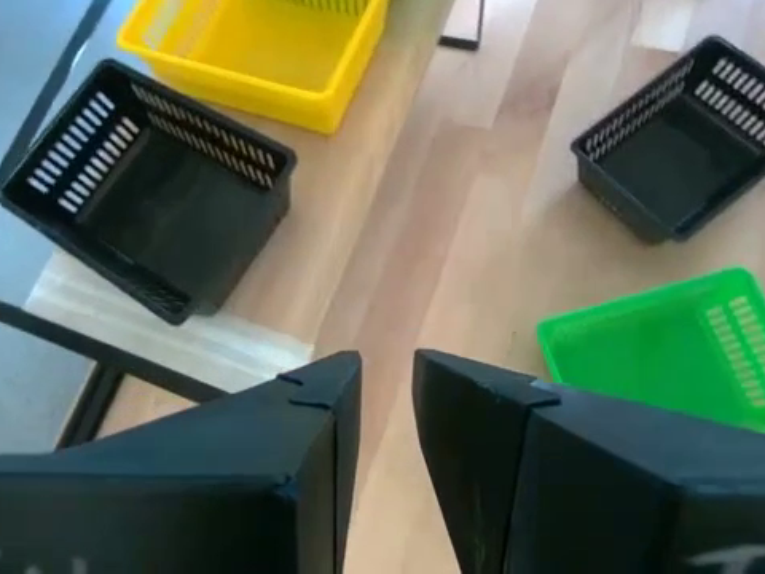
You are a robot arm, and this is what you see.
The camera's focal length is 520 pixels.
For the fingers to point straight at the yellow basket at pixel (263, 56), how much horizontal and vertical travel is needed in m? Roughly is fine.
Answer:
About 0.06 m left and 0.09 m up.
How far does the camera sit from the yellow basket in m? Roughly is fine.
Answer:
I'd estimate 0.37 m.
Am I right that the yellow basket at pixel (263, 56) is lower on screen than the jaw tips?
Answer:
No.
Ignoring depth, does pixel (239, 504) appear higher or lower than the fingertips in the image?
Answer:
Pixel (239, 504) is lower in the image.
